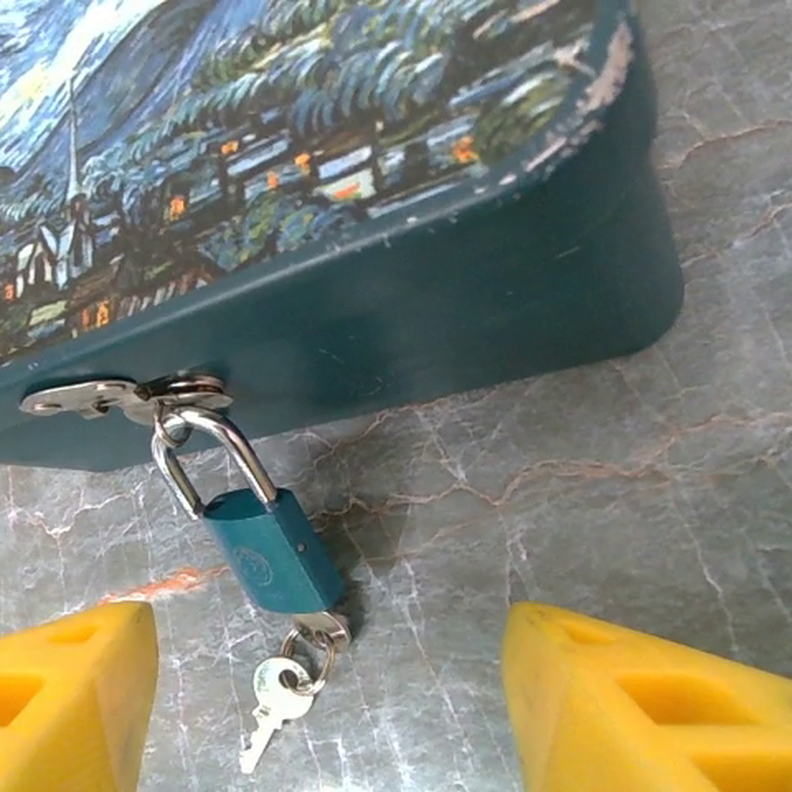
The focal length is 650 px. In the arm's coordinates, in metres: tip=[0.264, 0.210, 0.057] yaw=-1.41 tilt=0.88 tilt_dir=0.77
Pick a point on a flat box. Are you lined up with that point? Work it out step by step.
Flat box: pixel (419, 322)
Going straight down, the gripper lands at: (456, 607)
Gap right in the picture: about 0.018 m (measured parallel to the ground, though from here the point appears left of the landing spot)
Gap up in the picture: about 0.043 m
Picture right, in the arm's axes = (cos(yaw), sin(yaw)) = (cos(-1.41), sin(-1.41)) = (0.160, -0.987)
Picture up, in the arm's axes = (-sin(yaw), cos(yaw)) = (0.987, 0.160)
Move = gap right * picture right + gap up * picture up = 0.018 * (0.160, -0.987) + 0.043 * (0.987, 0.160) = (0.045, -0.011) m
Target = tip + move = (0.264, 0.210) + (0.045, -0.011) = (0.309, 0.199) m
Length of the move = sqrt(0.045^2 + (-0.011)^2) = 0.046 m
Lined up (within 0.02 m)? 0.046 >= 0.02, so no
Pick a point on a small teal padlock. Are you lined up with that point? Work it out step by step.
Small teal padlock: pixel (273, 555)
Going straight down, the gripper lands at: (456, 607)
Gap right in the picture: about -0.027 m
Gap up in the picture: about 0.010 m
Picture right, in the arm's axes = (cos(yaw), sin(yaw)) = (cos(-1.41), sin(-1.41)) = (0.160, -0.987)
Picture up, in the arm's axes = (-sin(yaw), cos(yaw)) = (0.987, 0.160)
Move = gap right * picture right + gap up * picture up = -0.027 * (0.160, -0.987) + 0.010 * (0.987, 0.160) = (0.006, 0.028) m
Target = tip + move = (0.264, 0.210) + (0.006, 0.028) = (0.270, 0.238) m
Length of the move = sqrt(0.006^2 + 0.028^2) = 0.029 m
Lined up (within 0.02 m)? 0.029 >= 0.02, so no
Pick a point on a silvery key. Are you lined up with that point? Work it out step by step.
Silvery key: pixel (324, 627)
Going straight down, the gripper lands at: (456, 607)
Gap right in the picture: about -0.029 m
Gap up in the picture: about -0.005 m
Picture right, in the arm's axes = (cos(yaw), sin(yaw)) = (cos(-1.41), sin(-1.41)) = (0.160, -0.987)
Picture up, in the arm's axes = (-sin(yaw), cos(yaw)) = (0.987, 0.160)
Move = gap right * picture right + gap up * picture up = -0.029 * (0.160, -0.987) + (-0.005) * (0.987, 0.160) = (-0.010, 0.028) m
Target = tip + move = (0.264, 0.210) + (-0.010, 0.028) = (0.254, 0.238) m
Length of the move = sqrt((-0.010)^2 + 0.028^2) = 0.030 m
Lined up (within 0.02 m)? 0.030 >= 0.02, so no
